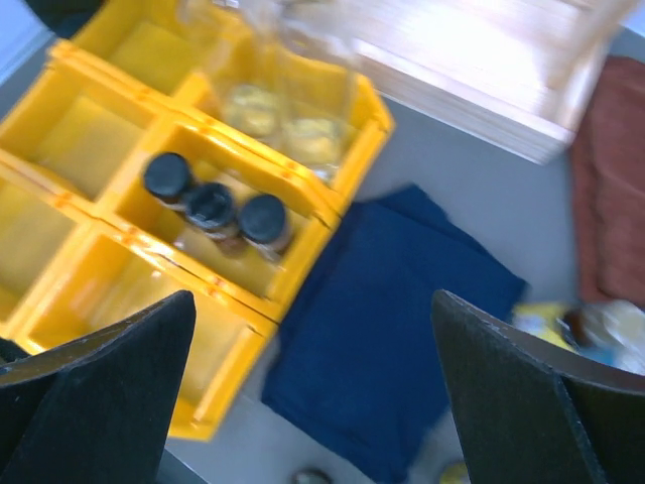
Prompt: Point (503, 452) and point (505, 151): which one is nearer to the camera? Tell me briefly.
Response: Between point (503, 452) and point (505, 151), the one closer to the camera is point (503, 452).

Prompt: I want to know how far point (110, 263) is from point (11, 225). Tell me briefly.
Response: The distance of point (110, 263) from point (11, 225) is about 5.4 inches.

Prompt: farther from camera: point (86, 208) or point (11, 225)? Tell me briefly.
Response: Comparing point (11, 225) and point (86, 208), the more distant object is point (11, 225).

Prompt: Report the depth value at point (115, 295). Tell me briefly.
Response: The range from the camera to point (115, 295) is 15.8 inches.

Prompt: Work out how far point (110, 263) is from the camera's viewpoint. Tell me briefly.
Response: Measured from the camera, point (110, 263) is 14.8 inches away.

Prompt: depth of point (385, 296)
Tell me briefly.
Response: Point (385, 296) lies at roughly 14.7 inches from the camera.

